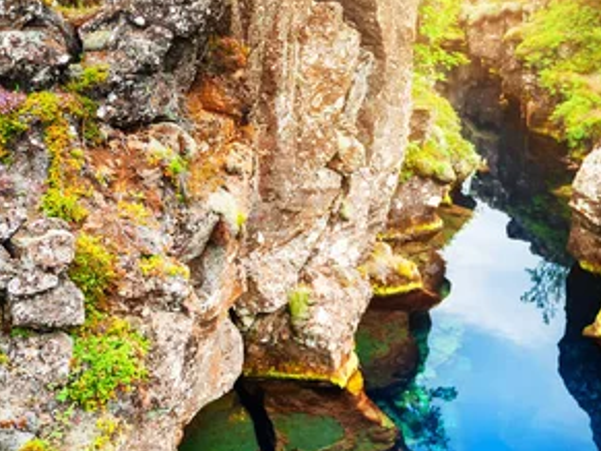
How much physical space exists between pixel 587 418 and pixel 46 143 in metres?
27.4

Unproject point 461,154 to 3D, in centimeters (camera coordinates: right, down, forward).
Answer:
(1155, -510, 4715)

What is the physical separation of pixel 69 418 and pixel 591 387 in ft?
91.3

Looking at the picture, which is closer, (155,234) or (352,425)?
(155,234)

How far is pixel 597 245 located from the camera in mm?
37397

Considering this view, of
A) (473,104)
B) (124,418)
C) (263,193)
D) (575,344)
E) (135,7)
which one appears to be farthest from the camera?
(473,104)

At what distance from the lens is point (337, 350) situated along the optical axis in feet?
90.0

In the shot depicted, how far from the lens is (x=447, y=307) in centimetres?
3972

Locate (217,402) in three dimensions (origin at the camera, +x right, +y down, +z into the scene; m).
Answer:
(-3.24, 7.01, 27.24)

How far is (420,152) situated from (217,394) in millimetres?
23219

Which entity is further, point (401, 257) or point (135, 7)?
point (401, 257)

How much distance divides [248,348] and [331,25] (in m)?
13.1

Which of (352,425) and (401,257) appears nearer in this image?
(352,425)

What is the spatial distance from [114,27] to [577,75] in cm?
4445

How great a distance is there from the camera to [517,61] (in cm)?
6375

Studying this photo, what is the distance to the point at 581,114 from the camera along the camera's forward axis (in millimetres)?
47914

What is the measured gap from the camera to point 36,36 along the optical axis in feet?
52.7

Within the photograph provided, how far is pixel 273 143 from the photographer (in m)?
24.4

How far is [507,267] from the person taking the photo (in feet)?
145

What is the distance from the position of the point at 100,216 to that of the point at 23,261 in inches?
92.1

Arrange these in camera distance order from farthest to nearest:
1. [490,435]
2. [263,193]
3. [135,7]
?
[490,435], [263,193], [135,7]

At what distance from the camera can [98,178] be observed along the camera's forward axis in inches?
622

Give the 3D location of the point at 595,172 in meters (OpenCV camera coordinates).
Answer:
(15.89, -2.84, 35.17)
